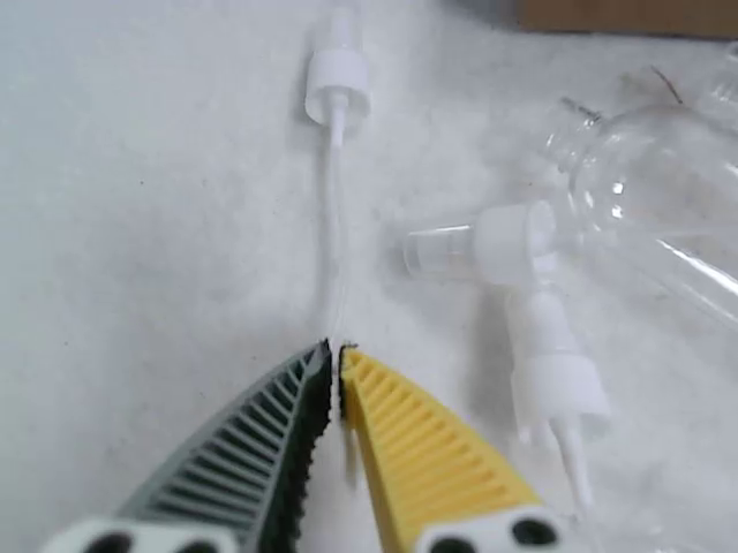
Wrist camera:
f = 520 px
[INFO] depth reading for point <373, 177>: 184 millimeters
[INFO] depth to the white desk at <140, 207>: 203 millimeters
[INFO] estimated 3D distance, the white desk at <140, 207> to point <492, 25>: 150 millimeters
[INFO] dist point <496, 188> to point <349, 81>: 65 millimeters
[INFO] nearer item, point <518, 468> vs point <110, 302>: point <518, 468>
